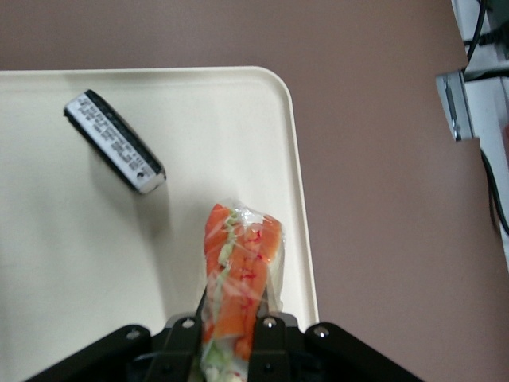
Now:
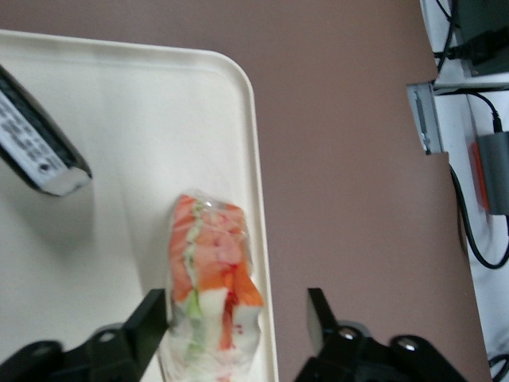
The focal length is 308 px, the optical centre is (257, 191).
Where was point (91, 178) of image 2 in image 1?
[165, 179]
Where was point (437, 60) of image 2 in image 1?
[467, 48]
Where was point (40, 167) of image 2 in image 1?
[138, 175]
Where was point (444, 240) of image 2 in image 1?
[475, 221]
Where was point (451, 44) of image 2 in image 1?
[481, 31]
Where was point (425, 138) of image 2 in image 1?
[456, 125]
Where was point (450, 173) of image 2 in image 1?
[481, 158]
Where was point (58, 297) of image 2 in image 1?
[148, 270]
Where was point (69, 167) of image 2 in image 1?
[157, 173]
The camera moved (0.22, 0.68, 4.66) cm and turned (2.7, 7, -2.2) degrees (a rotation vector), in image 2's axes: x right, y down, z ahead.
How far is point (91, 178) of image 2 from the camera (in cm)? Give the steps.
In image 1: (165, 179)
Lens distortion: small
Corrected for the turn = (165, 179) rotated by (-2.7, -7, 2.2) degrees = (123, 189)
Parallax in x = 123 − 91 = 32 px
Pixels from centre = 123 − 257 = -134 px
Depth = (focal length × move right − pixels from centre × move ahead) ÷ parallax = (308 × 0.22 − (-134) × 4.66) ÷ 32 = (67.76 − (-624.44)) ÷ 32 = 692.2 ÷ 32 = 21.6 cm
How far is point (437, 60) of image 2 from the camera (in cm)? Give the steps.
In image 1: (467, 48)
Lens distortion: small
Corrected for the turn = (467, 48) rotated by (-2.7, -7, 2.2) degrees = (417, 81)
Parallax in y = 81 − 60 = 21 px
Pixels from centre = 81 − 191 = -110 px
Depth = (focal length × move down − pixels from centre × move ahead) ÷ parallax = (308 × 0.68 − (-110) × 4.66) ÷ 21 = (209.44 − (-512.6)) ÷ 21 = 722.04 ÷ 21 = 34.4 cm
